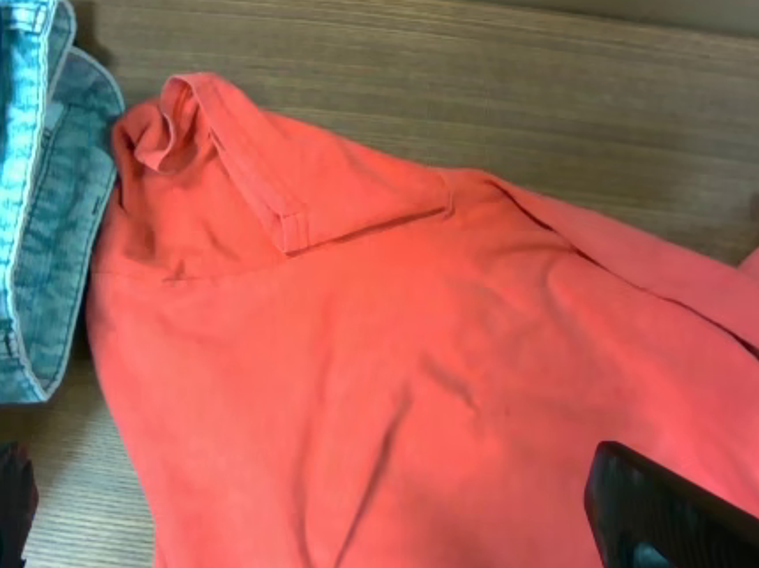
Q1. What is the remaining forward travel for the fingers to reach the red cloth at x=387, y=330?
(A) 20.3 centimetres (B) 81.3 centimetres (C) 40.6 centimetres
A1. A

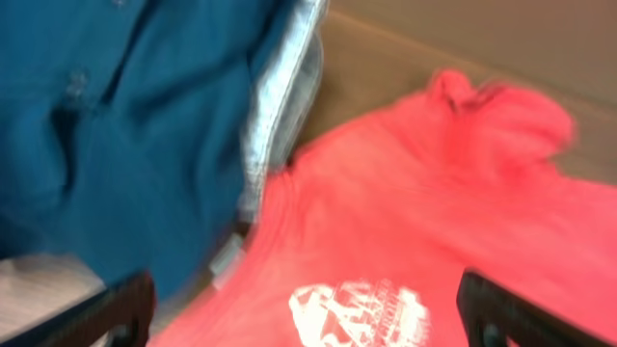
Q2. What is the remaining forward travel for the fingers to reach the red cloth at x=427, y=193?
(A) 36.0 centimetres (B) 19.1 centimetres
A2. B

